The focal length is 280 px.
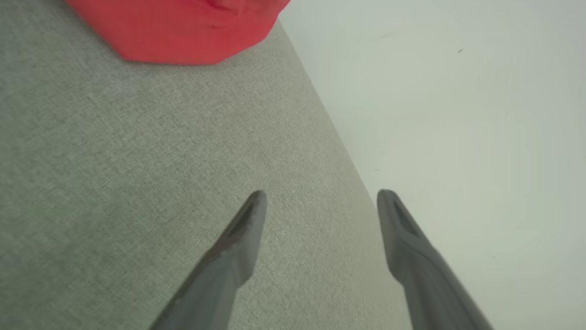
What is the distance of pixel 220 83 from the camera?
0.228 m

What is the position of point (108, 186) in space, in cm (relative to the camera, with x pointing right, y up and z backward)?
(-9.0, -1.1, -14.3)

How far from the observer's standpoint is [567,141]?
0.529 metres

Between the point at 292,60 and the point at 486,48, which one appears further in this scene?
the point at 486,48

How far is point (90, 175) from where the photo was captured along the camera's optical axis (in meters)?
0.139

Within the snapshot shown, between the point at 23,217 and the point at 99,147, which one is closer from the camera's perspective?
the point at 23,217

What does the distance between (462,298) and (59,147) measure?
16.6 cm

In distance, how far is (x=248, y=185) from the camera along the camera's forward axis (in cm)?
21.4

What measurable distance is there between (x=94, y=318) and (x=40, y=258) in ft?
0.111

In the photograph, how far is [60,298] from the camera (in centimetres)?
11.6

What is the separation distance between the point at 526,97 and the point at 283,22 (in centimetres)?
51.0

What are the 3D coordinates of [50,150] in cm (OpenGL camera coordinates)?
(-10.6, 0.6, -13.0)

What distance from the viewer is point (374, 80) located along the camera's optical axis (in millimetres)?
588

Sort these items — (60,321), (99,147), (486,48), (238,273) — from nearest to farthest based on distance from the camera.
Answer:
(238,273) → (60,321) → (99,147) → (486,48)

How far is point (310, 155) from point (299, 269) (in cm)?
13.2

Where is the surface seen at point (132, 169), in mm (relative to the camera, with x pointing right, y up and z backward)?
(-84, -2, -154)

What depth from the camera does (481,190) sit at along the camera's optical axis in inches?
24.54

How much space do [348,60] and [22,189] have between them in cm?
56.4

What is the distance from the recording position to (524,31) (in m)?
0.482

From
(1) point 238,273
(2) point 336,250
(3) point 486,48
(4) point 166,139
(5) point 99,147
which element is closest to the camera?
(1) point 238,273

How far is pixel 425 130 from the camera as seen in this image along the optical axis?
0.602 metres

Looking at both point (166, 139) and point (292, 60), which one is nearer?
point (166, 139)

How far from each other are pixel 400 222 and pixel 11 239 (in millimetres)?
147
